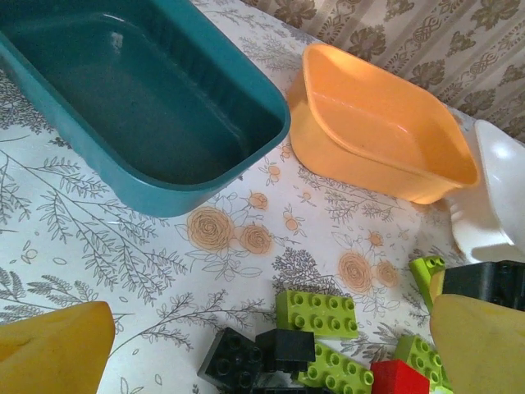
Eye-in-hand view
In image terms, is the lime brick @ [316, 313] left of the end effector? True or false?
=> False.
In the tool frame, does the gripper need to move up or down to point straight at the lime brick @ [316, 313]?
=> Down.
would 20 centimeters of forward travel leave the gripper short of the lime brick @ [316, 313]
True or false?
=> False.
